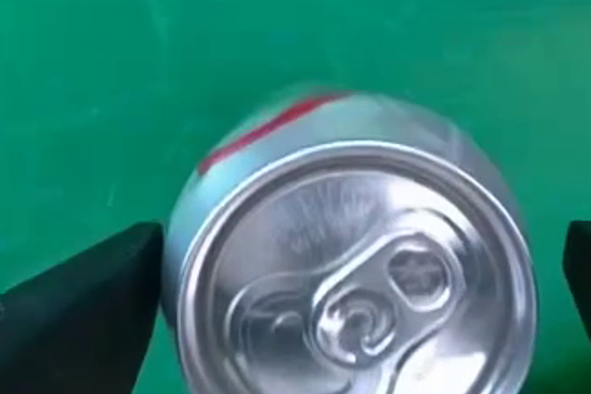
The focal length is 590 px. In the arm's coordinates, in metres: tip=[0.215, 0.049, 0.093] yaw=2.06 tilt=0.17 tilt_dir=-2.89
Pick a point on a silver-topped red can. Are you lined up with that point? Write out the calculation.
Silver-topped red can: at (354, 305)
Spot straight below the gripper: (382, 257)
Gap right in the image ≈ -0.007 m
Gap up in the image ≈ -0.002 m
Image right, in the arm's axes = (cos(yaw), sin(yaw)) = (cos(2.06), sin(2.06)) = (-0.470, 0.883)
Image up, in the arm's axes = (-sin(yaw), cos(yaw)) = (-0.883, -0.470)
Move = gap right * image right + gap up * image up = -0.007 * (-0.470, 0.883) + (-0.002) * (-0.883, -0.470) = (0.005, -0.005) m
Target = tip + move = (0.215, 0.049) + (0.005, -0.005) = (0.220, 0.044) m
Distance to move = sqrt(0.005^2 + (-0.005)^2) = 0.007 m
Lined up (within 0.02 m)? 0.007 < 0.02, so yes
